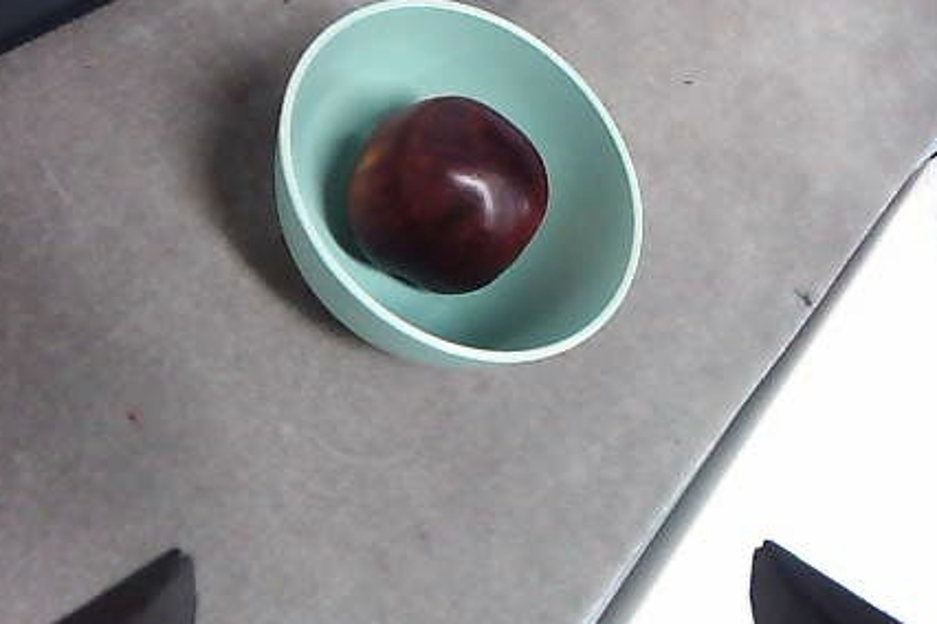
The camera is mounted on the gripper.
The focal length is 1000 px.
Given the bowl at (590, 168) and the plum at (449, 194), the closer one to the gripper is the plum.
